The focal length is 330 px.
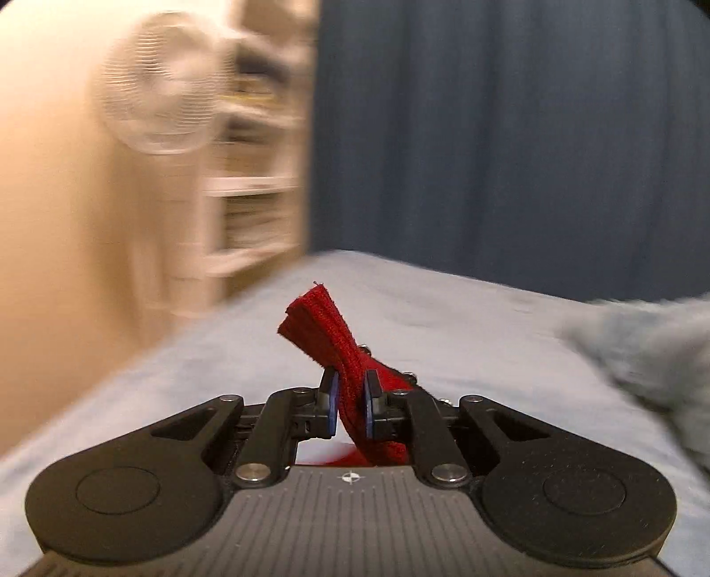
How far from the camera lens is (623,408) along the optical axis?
18.81 inches

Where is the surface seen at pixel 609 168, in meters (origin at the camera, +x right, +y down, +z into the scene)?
(0.870, -0.439, 0.813)

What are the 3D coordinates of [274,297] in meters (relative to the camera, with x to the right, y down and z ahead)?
(-0.189, -0.002, 0.801)

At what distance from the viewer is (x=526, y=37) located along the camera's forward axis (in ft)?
2.379

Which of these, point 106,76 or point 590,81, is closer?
point 106,76

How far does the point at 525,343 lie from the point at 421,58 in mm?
943

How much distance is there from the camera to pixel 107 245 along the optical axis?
2.473ft

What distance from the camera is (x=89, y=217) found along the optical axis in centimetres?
67.1

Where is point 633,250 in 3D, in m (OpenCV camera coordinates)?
(1.004, -0.172, 0.866)

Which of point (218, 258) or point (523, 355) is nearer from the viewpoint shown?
point (523, 355)

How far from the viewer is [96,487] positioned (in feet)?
0.137

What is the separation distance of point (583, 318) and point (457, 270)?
51.4 cm

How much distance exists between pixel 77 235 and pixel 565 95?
4.966 ft

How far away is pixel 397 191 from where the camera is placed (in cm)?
110.4

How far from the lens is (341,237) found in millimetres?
1226

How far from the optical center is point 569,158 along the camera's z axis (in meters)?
0.858

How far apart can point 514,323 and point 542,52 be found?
2.944ft

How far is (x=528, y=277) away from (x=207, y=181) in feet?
3.498

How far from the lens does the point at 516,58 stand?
77.9 cm

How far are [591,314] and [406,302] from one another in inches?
19.78

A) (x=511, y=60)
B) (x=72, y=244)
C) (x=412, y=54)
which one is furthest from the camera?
(x=412, y=54)

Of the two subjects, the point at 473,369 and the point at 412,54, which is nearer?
the point at 473,369

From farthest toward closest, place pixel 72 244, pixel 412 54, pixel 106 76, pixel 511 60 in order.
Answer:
1. pixel 412 54
2. pixel 511 60
3. pixel 72 244
4. pixel 106 76
